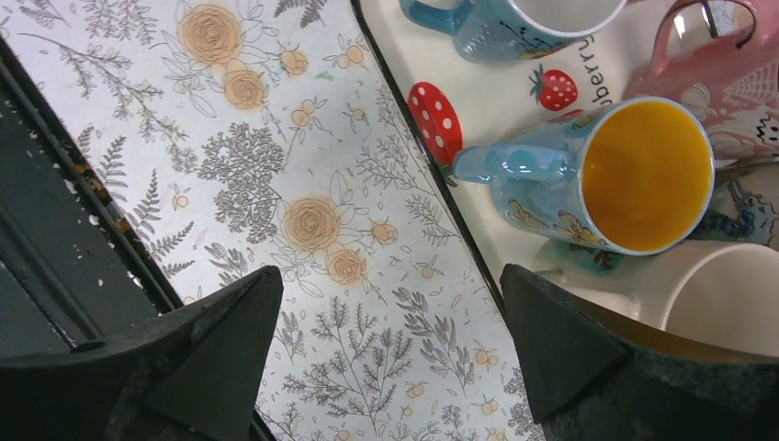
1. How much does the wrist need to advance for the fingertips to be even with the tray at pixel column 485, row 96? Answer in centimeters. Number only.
19.2
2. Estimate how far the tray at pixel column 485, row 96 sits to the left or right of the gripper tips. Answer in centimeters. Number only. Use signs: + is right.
7.2
